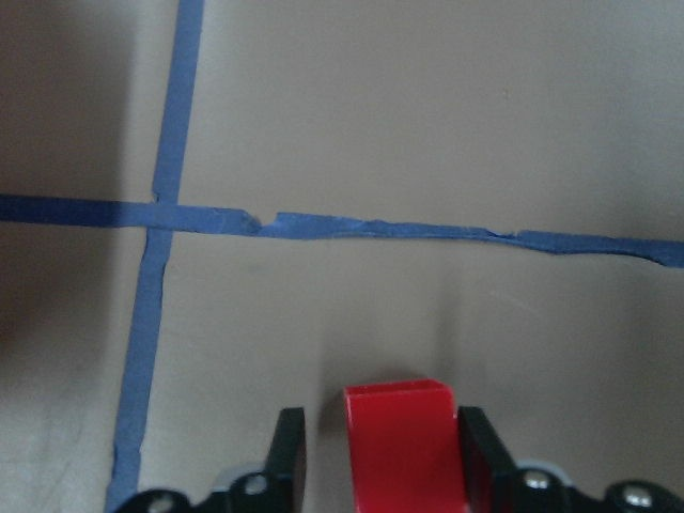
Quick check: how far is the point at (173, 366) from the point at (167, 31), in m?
0.131 metres
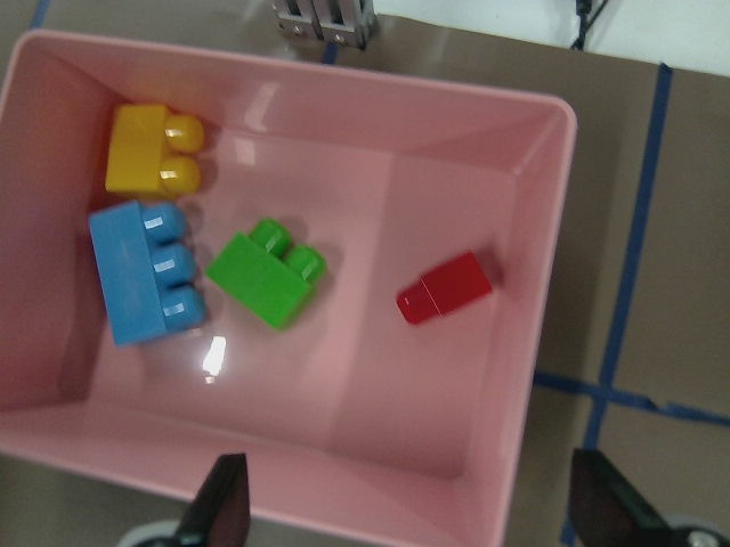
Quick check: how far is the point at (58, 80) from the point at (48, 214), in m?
0.097 metres
